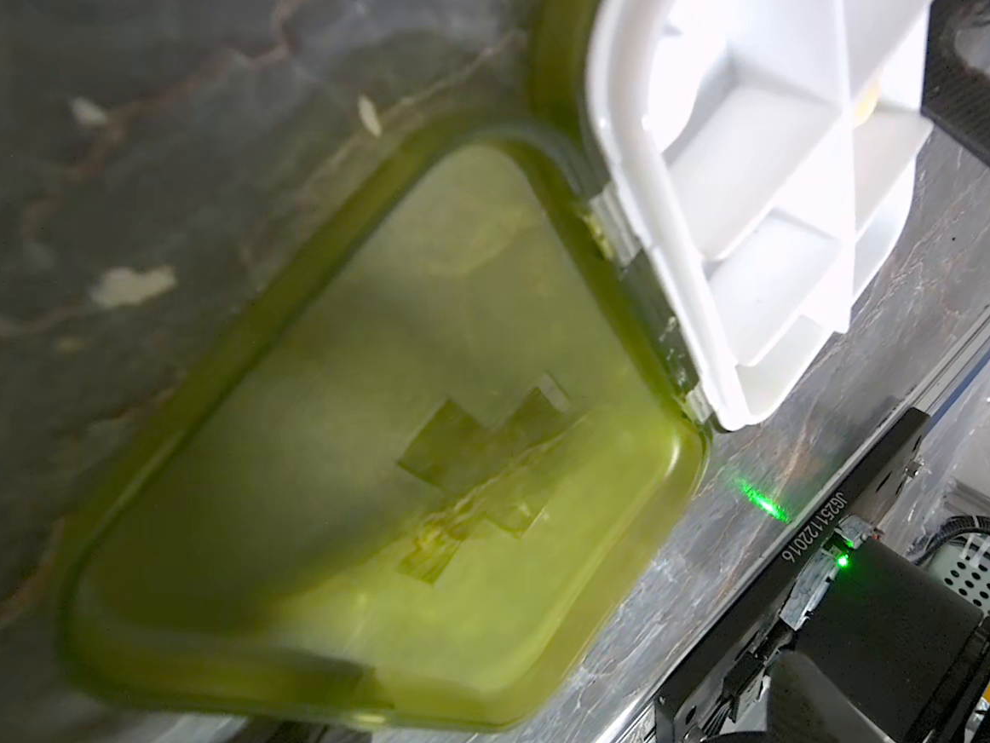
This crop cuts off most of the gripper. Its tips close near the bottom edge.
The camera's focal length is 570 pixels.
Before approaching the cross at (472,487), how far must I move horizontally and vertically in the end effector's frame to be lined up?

You'd move 15 mm left and 30 mm up.

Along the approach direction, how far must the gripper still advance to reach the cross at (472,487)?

About 13 mm along the axis.

